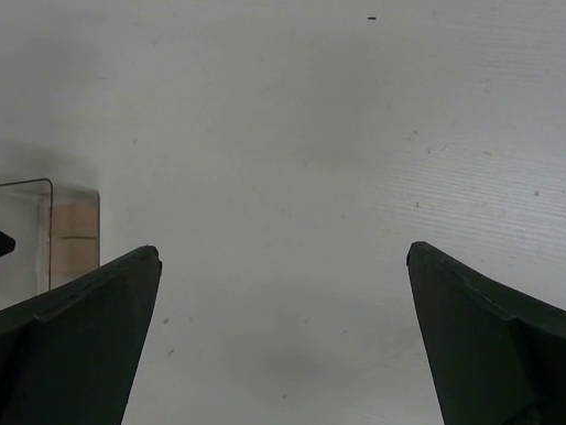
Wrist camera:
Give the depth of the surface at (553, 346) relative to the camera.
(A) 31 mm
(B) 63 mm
B
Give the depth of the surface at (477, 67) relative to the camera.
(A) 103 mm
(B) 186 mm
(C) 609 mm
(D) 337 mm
D
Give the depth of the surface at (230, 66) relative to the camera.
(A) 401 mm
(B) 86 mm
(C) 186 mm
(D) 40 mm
A
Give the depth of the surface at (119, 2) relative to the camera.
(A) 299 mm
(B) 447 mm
B
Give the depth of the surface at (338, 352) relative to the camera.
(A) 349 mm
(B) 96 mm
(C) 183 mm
A
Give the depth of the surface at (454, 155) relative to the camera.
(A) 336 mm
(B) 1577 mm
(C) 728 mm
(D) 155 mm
A
